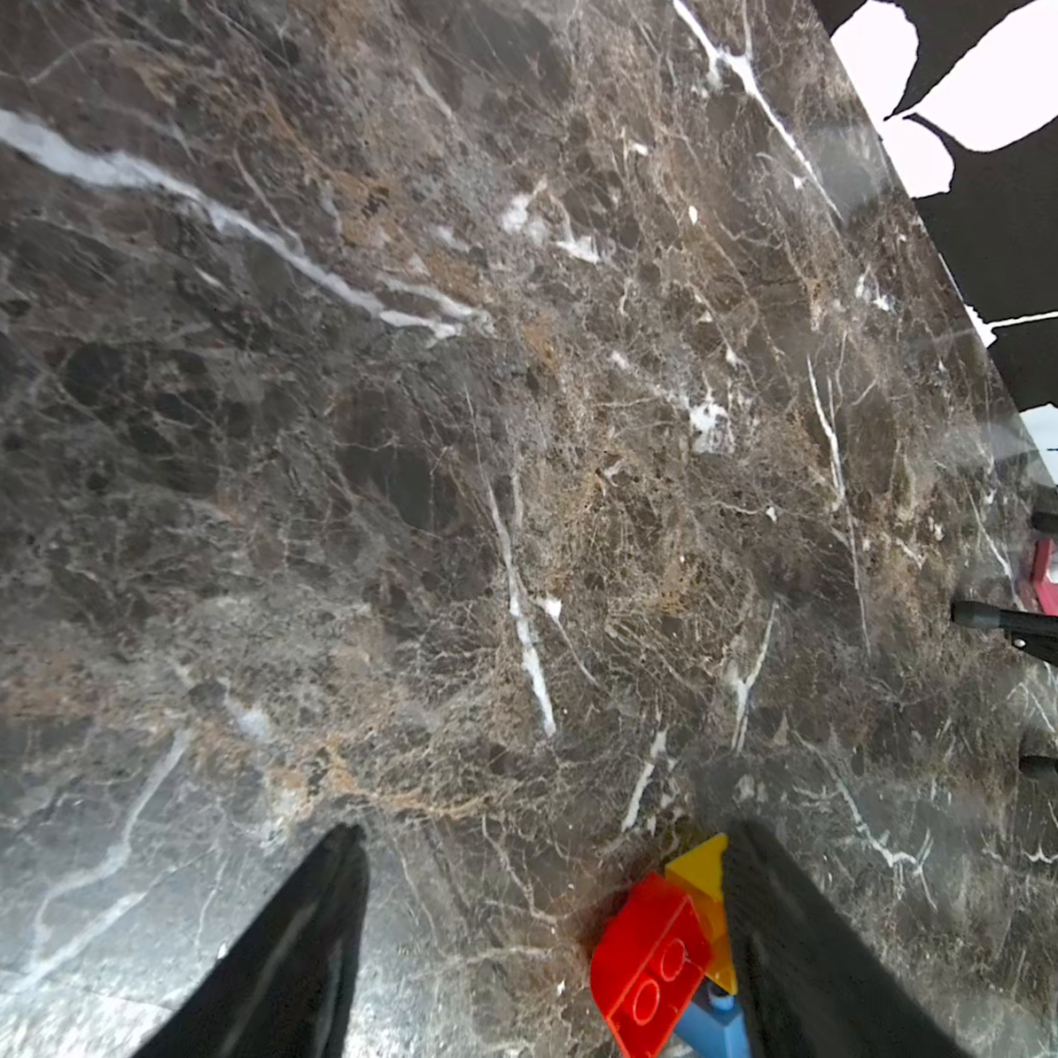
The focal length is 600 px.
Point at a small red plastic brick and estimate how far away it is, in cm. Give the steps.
Location: (654, 949)
Endpoints: (599, 941), (692, 997)
Size in the image = sqrt((692 - 599)^2 + (997 - 941)^2) = 109 px
Actual size: about 4.0 cm
Distance = focal length * actual size / size in the image = 600 * 4.0 / 109 = 22.0 cm
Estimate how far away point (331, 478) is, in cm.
16.5
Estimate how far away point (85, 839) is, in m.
0.131
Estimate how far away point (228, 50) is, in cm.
15.2
